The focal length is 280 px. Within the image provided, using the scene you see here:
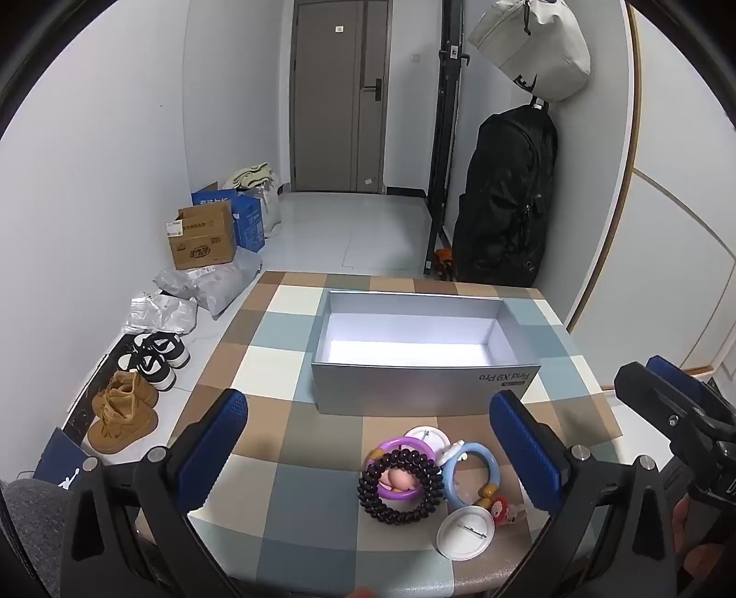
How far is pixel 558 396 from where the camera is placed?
242 millimetres

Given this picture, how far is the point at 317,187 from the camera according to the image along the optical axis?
242.3 centimetres

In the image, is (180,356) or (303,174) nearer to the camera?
(180,356)

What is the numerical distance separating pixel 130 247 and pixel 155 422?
2.093 ft

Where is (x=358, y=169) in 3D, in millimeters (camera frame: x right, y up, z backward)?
(-77, 1289, -2306)

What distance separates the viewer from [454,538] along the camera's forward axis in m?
0.137

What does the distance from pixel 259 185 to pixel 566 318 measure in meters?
1.433

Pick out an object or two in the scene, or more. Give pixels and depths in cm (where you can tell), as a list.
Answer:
- black bag (506, 198): 46.7 cm
- white round badge (465, 534): 13.8 cm
- pale blue bangle (474, 474)
- dark beaded bracelet (399, 486)
- table (258, 350): 28.4 cm
- purple ring (414, 441)

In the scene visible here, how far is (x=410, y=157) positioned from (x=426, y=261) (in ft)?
5.007

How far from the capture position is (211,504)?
150 mm

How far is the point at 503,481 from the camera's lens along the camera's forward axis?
177 millimetres

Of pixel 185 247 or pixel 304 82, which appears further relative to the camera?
pixel 304 82

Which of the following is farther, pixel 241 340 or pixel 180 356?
pixel 180 356

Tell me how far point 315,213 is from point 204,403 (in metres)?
1.916

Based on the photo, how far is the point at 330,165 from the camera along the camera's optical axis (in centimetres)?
229.4

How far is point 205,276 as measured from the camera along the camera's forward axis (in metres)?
0.967

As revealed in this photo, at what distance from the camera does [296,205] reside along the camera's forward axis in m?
2.083

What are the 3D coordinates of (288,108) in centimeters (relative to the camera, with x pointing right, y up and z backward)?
(-68.8, 178.9, -192.4)
